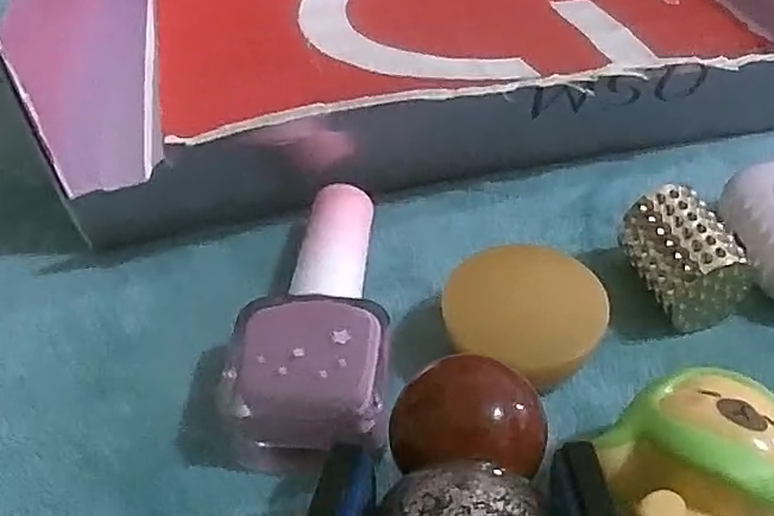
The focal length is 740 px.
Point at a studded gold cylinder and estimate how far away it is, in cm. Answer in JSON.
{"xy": [685, 258], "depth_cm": 17.2}
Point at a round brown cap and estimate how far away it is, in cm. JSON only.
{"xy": [466, 422], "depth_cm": 11.2}
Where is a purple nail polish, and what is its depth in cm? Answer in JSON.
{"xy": [306, 352], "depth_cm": 14.9}
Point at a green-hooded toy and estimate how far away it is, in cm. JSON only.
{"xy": [715, 471], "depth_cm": 11.6}
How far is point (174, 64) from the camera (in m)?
0.265
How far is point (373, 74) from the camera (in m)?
0.261
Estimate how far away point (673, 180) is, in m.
0.226
